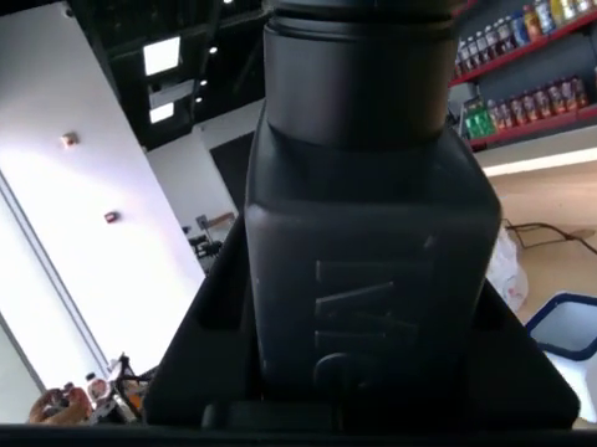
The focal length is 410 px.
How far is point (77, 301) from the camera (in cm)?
327.0
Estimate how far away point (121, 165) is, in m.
3.51
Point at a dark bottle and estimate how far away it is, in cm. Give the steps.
Location: (367, 179)
Edges: (246, 206), (499, 218)
Apparent span = √((499 - 246)² + (218 - 206)²) = 253 px
Real span ≈ 3.5 cm
Depth = focal length · real span / apparent span = 410 · 3.5 / 253 = 5.7 cm
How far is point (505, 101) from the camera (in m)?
2.20
